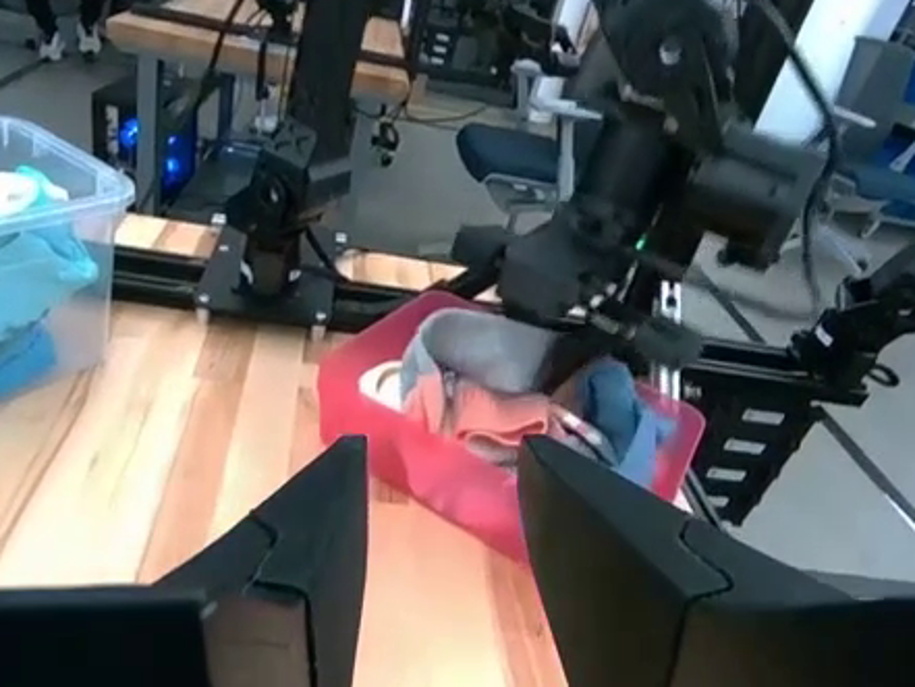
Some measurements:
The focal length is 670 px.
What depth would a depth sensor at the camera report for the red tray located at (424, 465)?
Approximately 46 centimetres
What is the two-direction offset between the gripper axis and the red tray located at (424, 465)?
1 centimetre to the right, 18 centimetres down
